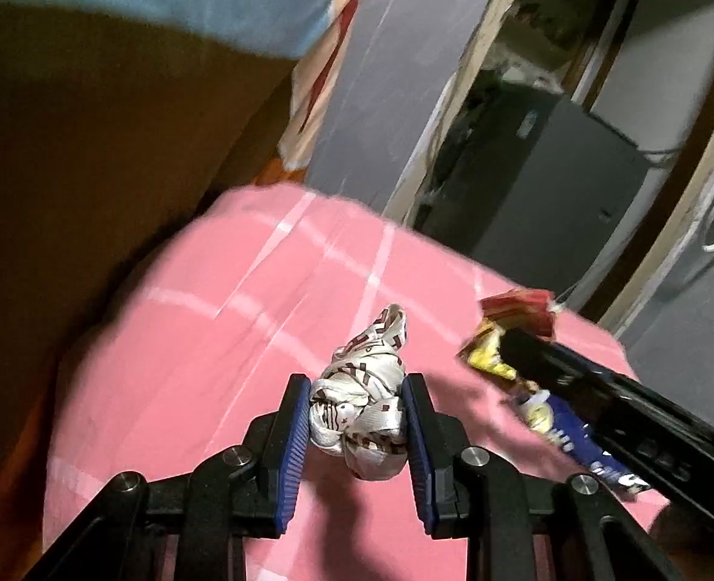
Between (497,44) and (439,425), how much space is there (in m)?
2.06

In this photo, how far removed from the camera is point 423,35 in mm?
548

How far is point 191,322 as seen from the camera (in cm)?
15.6

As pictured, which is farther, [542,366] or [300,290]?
[300,290]

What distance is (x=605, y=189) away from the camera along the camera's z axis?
3.402 feet

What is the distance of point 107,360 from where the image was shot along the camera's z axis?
13.4 centimetres

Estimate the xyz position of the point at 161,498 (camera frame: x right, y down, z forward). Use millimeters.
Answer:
(-43, 45, 64)

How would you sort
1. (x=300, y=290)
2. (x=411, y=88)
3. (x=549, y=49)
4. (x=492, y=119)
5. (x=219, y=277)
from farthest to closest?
(x=549, y=49), (x=492, y=119), (x=411, y=88), (x=300, y=290), (x=219, y=277)

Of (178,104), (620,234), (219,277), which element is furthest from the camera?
(620,234)

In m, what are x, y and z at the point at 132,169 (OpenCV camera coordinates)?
(-0.086, -0.046, 0.119)

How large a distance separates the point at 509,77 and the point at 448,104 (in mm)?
1384

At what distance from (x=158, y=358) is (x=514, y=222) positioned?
1.16 m

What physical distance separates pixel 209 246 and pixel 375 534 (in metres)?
0.18

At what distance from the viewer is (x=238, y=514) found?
0.207 ft

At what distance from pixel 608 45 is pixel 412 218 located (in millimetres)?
1478

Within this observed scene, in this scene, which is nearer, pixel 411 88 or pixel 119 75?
pixel 119 75

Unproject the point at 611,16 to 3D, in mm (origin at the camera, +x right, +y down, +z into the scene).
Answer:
(1370, -1458, 1233)

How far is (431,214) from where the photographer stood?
5.313 feet

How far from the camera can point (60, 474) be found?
0.10 meters

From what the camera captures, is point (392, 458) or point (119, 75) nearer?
point (119, 75)

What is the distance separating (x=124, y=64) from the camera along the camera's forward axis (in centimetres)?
7.3

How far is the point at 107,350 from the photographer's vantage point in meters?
0.14

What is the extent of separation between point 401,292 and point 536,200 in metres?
0.99
